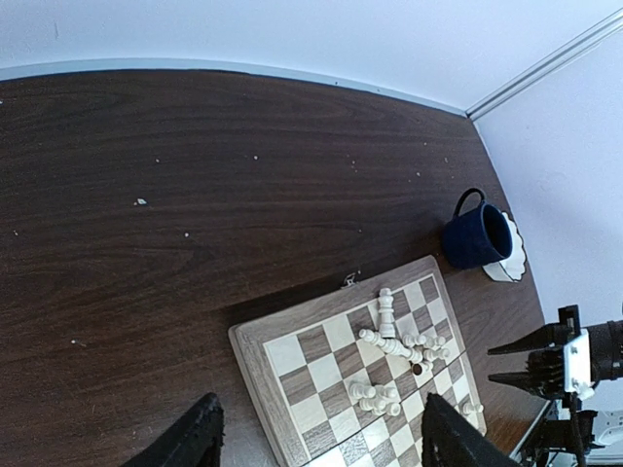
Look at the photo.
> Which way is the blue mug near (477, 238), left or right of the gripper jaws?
right
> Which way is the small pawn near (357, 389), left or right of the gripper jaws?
right
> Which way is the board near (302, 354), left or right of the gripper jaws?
left
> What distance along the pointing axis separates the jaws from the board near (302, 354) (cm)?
16 cm
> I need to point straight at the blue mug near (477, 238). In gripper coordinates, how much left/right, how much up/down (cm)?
22 cm to the right / 8 cm down
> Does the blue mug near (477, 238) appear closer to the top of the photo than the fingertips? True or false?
true
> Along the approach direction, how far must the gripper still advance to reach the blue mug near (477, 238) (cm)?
33 cm
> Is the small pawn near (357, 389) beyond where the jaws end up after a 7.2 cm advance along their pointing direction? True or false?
true
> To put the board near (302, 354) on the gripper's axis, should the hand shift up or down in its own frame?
down
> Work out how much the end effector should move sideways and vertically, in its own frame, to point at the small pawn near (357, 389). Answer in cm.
3 cm to the right / 17 cm down
